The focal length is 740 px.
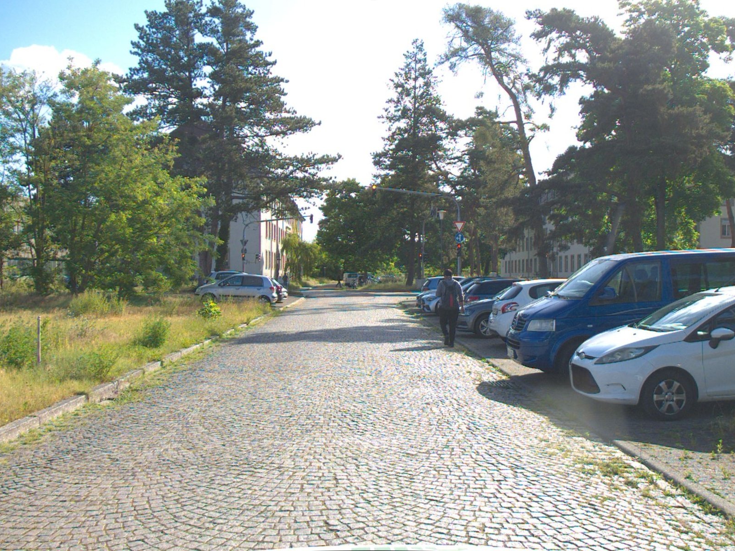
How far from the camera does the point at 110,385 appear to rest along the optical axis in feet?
34.8

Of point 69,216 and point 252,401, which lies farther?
point 69,216

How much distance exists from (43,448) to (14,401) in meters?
1.93

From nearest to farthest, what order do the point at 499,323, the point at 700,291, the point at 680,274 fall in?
the point at 700,291, the point at 680,274, the point at 499,323

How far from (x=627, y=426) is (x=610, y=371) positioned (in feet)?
2.55

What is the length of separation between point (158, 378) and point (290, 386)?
9.46ft

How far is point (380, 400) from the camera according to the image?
9.35 metres

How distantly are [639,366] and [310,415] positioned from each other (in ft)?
12.6

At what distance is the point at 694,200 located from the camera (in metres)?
43.8

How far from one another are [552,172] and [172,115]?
28371mm

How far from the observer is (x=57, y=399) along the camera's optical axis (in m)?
8.97

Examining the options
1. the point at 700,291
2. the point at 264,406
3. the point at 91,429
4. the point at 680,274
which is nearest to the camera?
the point at 91,429

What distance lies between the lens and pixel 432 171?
72.8m

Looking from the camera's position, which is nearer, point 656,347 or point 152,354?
point 656,347

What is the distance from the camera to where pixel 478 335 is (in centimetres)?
2026

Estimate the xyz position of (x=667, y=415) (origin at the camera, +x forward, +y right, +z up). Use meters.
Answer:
(8.53, 3.45, -1.53)

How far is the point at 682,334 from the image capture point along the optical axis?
866cm

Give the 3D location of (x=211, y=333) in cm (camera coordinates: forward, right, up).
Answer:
(1843, -387, -137)

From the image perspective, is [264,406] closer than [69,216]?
Yes

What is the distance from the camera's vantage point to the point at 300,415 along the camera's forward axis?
26.6 feet

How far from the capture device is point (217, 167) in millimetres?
50272

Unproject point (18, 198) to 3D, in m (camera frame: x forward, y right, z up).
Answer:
(30.06, -14.14, 2.96)

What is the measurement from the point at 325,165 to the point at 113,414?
46.9m
